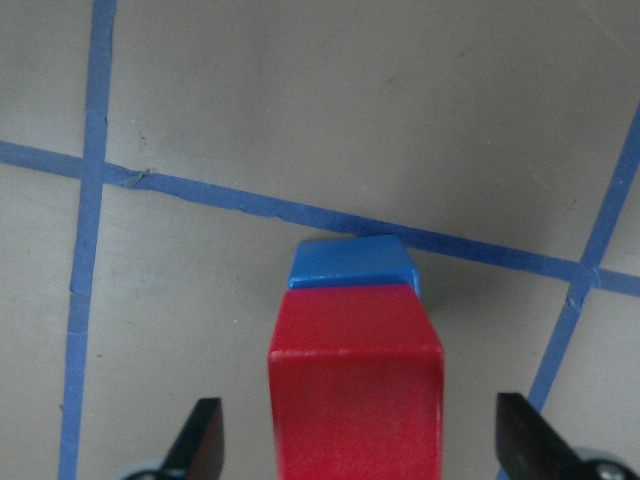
Operator: Is the pointing axis of your fingers within 2.2 centimetres of the blue block at pixel x=365, y=260?
Robot: nope
Operator: The distance from the gripper fingertips to the red block at pixel x=356, y=355 is what?
Robot: Distance from the claw tips to the red block at pixel x=356, y=355 is estimated at 3.7 centimetres.
Operator: Looking down the gripper's axis, how far ahead of the tips is the blue block at pixel x=365, y=260?
Robot: Along the gripper's pointing direction, the blue block at pixel x=365, y=260 lies ahead of the fingertips by 3.2 centimetres.
